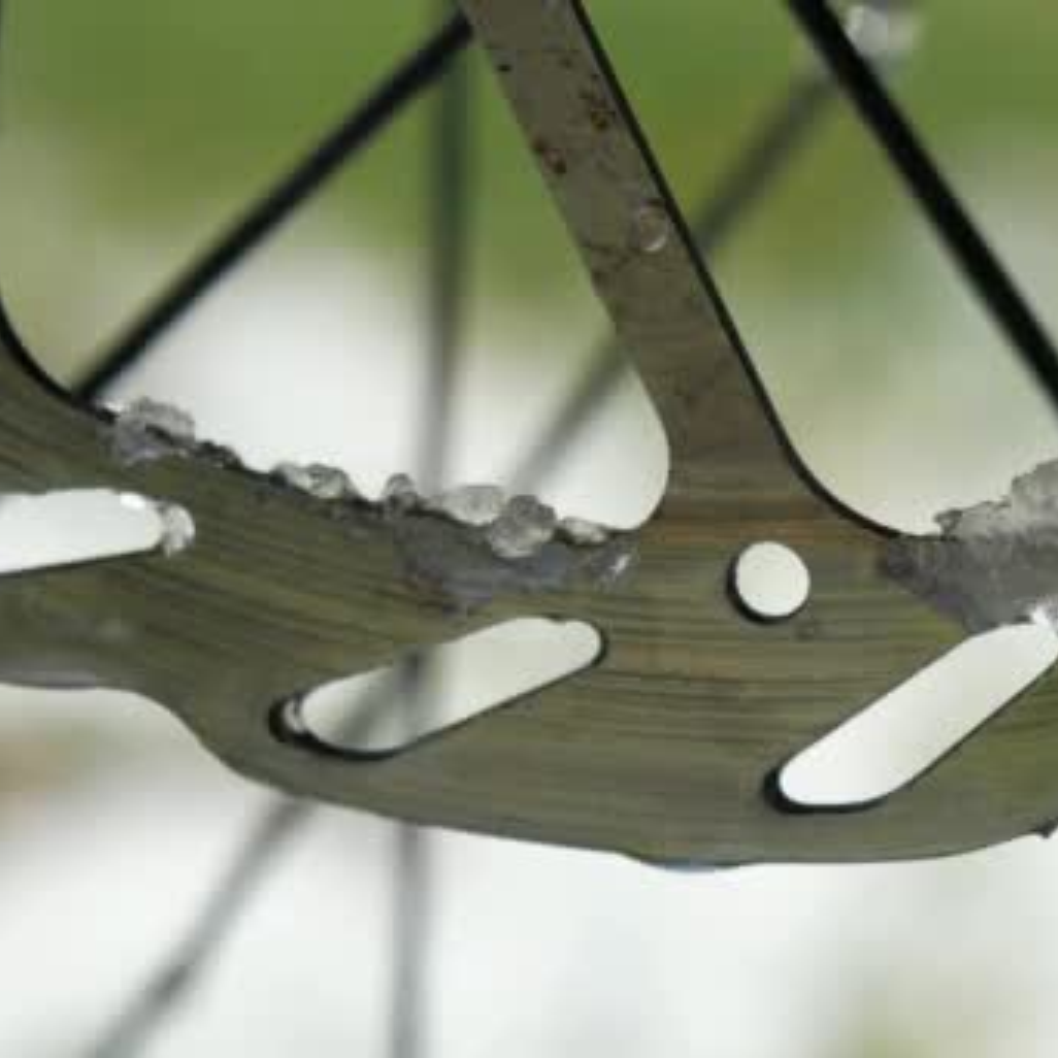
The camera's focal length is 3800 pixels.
The oval cutout slot at (440, 688) has a depth from the camera of 17 centimetres.
